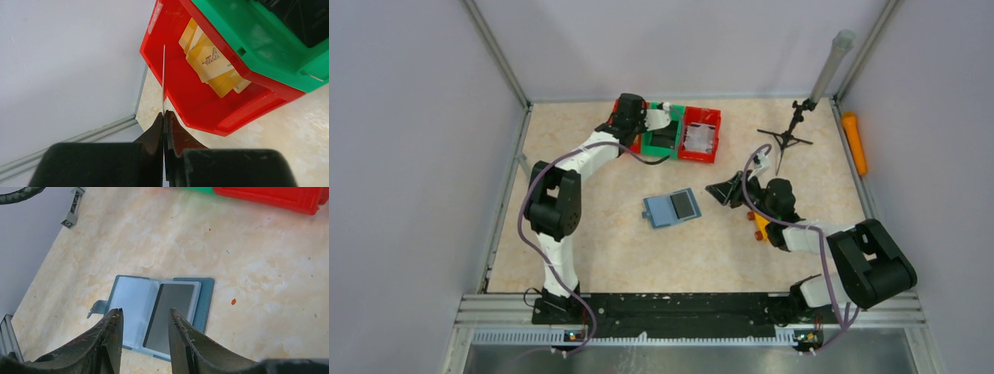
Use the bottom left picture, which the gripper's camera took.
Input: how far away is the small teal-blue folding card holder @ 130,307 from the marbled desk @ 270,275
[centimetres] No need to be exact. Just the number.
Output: 18
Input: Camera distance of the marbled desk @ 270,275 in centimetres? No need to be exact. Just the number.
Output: 23
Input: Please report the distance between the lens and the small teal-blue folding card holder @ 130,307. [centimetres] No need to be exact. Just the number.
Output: 32
